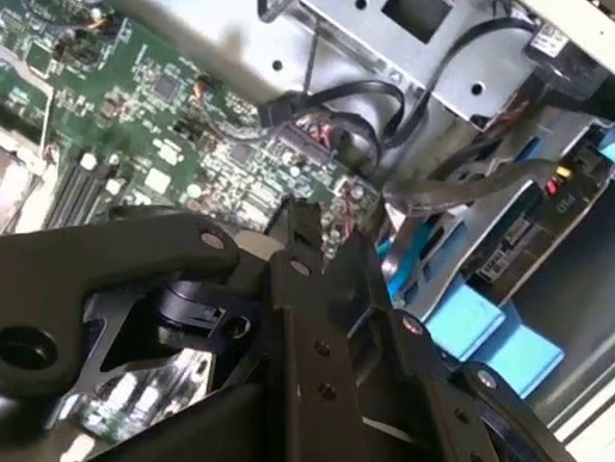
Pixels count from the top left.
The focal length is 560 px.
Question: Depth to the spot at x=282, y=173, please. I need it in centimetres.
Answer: About 34.4 centimetres.

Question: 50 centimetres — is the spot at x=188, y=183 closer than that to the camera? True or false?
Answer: true

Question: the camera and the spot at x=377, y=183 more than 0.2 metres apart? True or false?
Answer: true

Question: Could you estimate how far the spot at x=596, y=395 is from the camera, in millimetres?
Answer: It's about 206 millimetres away.

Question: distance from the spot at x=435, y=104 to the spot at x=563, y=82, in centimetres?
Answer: It comes to 12.7 centimetres.

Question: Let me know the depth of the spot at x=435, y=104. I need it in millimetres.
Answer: Around 328 millimetres.

